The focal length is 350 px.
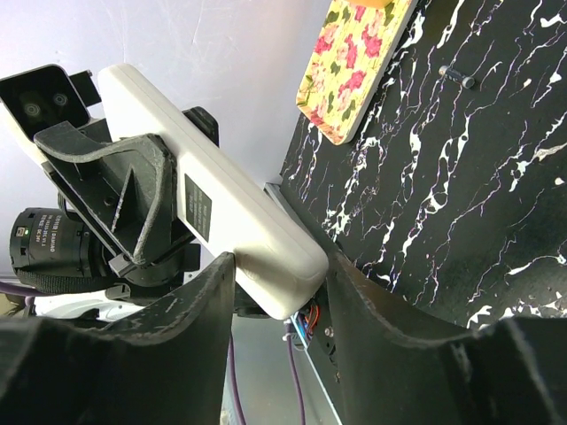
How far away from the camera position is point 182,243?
0.203m

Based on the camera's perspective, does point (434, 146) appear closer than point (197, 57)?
Yes

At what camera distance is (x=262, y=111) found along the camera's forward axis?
67.4 cm

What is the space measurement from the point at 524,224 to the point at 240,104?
1.705ft

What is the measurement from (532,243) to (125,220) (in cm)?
29.0

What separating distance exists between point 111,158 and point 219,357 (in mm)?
123

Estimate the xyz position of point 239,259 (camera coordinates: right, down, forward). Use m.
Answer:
(-0.020, 0.019, 0.149)

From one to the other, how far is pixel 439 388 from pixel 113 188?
0.646ft

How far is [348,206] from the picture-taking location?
490 millimetres

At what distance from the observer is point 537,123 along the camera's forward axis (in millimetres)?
275

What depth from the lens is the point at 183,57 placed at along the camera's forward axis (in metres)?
0.587

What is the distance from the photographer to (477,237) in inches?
12.16

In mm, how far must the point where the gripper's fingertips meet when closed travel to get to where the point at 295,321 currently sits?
453

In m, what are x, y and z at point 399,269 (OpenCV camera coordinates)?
(0.126, 0.060, 0.388)

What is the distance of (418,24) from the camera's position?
0.410 meters

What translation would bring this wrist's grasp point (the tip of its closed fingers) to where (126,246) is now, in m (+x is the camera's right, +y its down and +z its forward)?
(-0.083, -0.003, 0.034)

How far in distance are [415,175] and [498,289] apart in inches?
5.89

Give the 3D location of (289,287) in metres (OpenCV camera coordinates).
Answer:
(0.001, 0.027, 0.131)

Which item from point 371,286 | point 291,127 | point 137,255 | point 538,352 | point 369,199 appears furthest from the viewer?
point 291,127

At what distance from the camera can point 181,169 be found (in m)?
0.142

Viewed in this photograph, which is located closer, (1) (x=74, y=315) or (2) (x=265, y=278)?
(2) (x=265, y=278)

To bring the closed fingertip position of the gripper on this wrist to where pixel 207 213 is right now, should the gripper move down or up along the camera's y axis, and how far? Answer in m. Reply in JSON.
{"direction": "up", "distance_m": 0.020}

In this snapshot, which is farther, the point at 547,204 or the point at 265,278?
the point at 547,204

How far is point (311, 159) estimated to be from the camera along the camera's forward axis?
60.6 cm

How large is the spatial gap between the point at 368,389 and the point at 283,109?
0.665m

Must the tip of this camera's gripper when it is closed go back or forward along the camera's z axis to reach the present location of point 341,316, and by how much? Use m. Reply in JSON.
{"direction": "back", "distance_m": 0.056}

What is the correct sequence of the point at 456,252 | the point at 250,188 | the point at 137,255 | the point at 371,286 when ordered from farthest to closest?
the point at 456,252 > the point at 137,255 > the point at 250,188 > the point at 371,286
